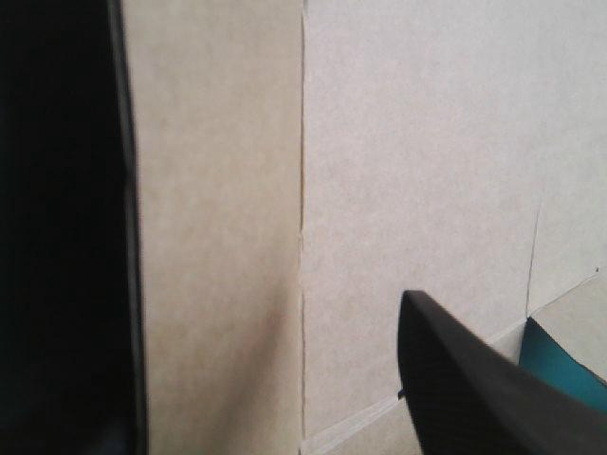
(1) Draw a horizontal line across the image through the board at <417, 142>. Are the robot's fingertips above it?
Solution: No
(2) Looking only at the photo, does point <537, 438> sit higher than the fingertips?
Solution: No
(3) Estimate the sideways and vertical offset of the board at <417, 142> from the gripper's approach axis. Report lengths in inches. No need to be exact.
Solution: Right 2 in / up 1 in
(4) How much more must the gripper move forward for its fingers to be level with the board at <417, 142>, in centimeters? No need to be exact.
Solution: Around 10 cm
